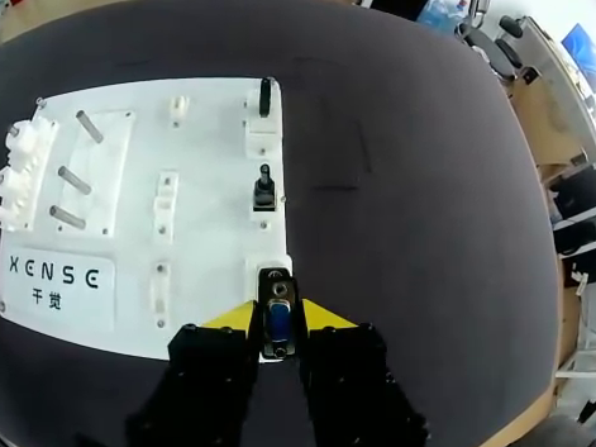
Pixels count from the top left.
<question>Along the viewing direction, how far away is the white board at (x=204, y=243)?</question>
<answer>roughly 7.5 in</answer>
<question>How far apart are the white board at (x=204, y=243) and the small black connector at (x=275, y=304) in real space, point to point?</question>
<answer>roughly 3.9 in</answer>
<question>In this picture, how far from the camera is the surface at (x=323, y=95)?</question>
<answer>roughly 10.1 in</answer>
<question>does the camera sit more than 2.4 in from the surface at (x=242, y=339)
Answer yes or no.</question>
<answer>yes</answer>
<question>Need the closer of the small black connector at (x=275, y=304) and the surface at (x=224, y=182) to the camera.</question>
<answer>the small black connector at (x=275, y=304)</answer>
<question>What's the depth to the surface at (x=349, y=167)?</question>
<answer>roughly 9.4 in</answer>
